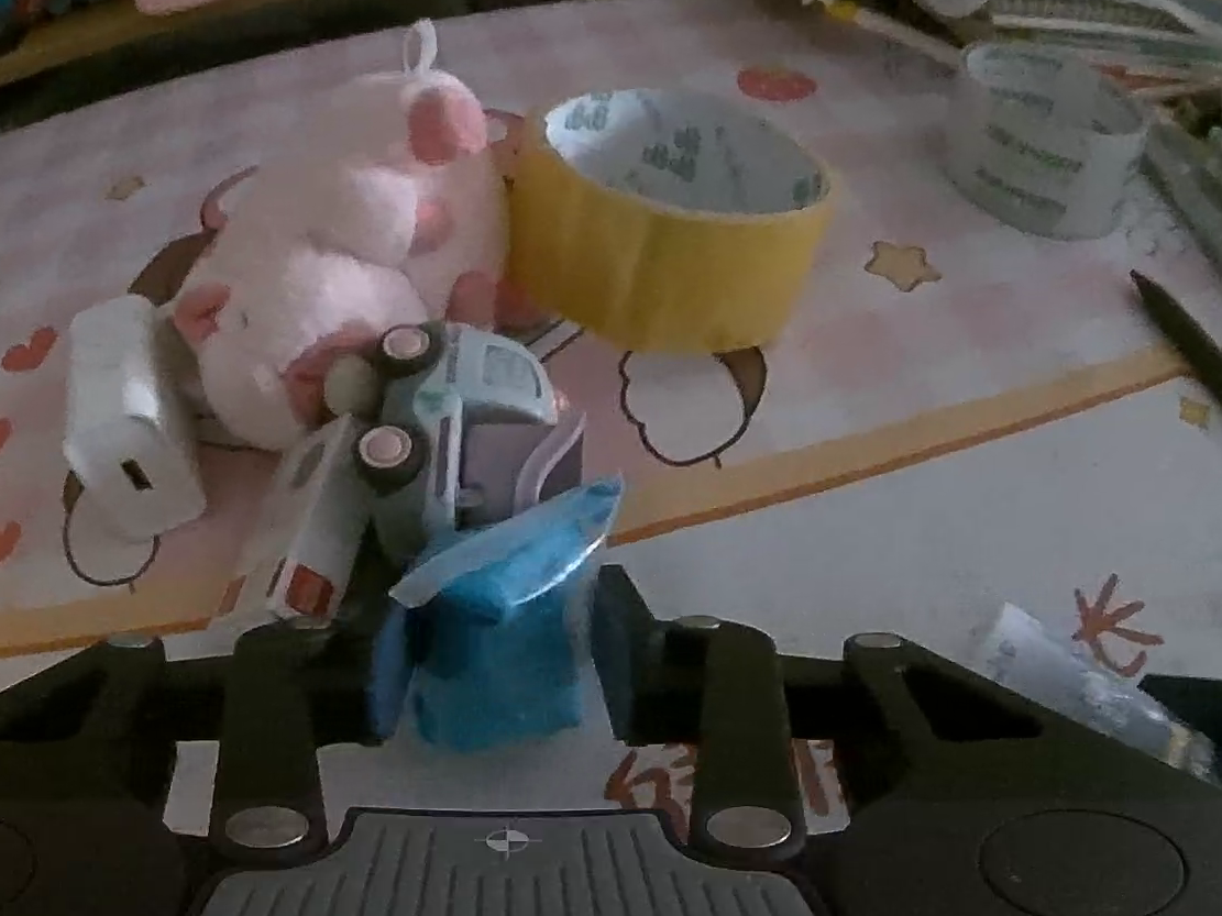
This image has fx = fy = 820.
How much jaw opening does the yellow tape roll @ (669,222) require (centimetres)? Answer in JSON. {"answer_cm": 8.3}
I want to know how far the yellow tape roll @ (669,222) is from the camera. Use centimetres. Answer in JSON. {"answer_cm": 19.1}
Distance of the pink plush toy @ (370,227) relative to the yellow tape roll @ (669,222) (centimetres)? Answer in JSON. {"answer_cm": 7.1}
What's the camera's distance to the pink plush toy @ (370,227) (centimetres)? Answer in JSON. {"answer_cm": 19.1}
